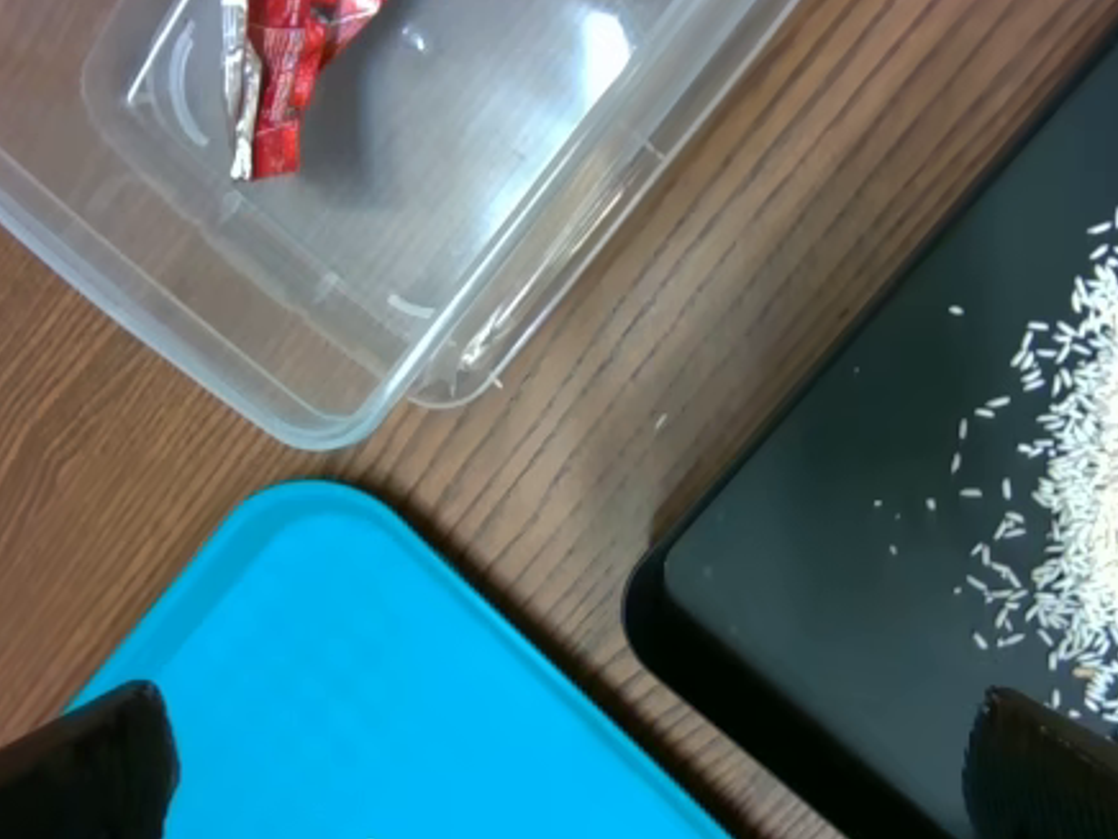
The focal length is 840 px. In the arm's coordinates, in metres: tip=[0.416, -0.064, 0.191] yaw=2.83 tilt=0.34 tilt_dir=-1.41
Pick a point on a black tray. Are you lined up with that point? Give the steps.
Black tray: pixel (878, 558)
Spot straight below the gripper: (658, 454)
Error right in the picture ≈ 0.075 m
Error up in the picture ≈ -0.033 m
Picture right, in the arm's axes = (cos(yaw), sin(yaw)) = (cos(2.83), sin(2.83)) = (-0.952, 0.307)
Picture up, in the arm's axes = (-sin(yaw), cos(yaw)) = (-0.307, -0.952)
Move = error right × picture right + error up × picture up = 0.075 × (-0.952, 0.307) + (-0.033) × (-0.307, -0.952) = (-0.061, 0.054) m
Target = tip + move = (0.416, -0.064) + (-0.061, 0.054) = (0.355, -0.010) m
Distance to move = √((-0.061)² + 0.054²) = 0.081 m
Lined up (within 0.02 m)? 0.081 ≥ 0.02, so no
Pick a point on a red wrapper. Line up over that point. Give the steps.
Red wrapper: pixel (306, 60)
Spot straight below the gripper: (658, 454)
Error right in the picture ≈ -0.109 m
Error up in the picture ≈ 0.127 m
Picture right, in the arm's axes = (cos(yaw), sin(yaw)) = (cos(2.83), sin(2.83)) = (-0.952, 0.307)
Picture up, in the arm's axes = (-sin(yaw), cos(yaw)) = (-0.307, -0.952)
Move = error right × picture right + error up × picture up = -0.109 × (-0.952, 0.307) + 0.127 × (-0.307, -0.952) = (0.065, -0.154) m
Target = tip + move = (0.416, -0.064) + (0.065, -0.154) = (0.481, -0.218) m
Distance to move = √(0.065² + (-0.154)²) = 0.167 m
Lined up already (within 0.02 m)? 0.167 ≥ 0.02, so no
